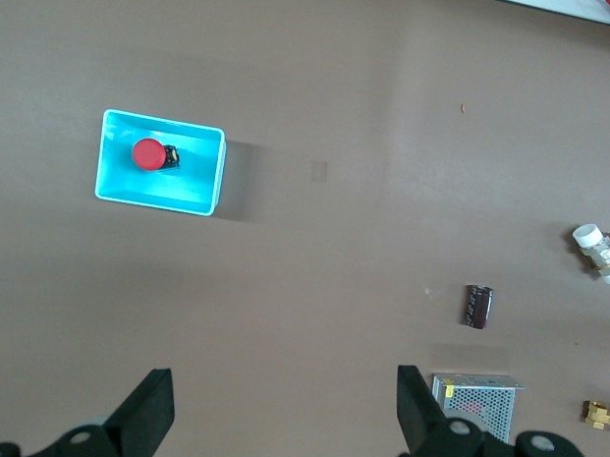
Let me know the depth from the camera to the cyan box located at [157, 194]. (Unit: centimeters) It's roughly 54.9 cm from the lens.
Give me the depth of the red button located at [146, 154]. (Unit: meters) I'd estimate 0.464 m.
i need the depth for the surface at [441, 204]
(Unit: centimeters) Maybe 56.8 cm.
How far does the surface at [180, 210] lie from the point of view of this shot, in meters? It's about 0.501 m away.
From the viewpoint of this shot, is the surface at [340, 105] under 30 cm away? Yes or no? no
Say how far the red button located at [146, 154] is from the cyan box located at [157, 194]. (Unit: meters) Best guess: 0.096 m.
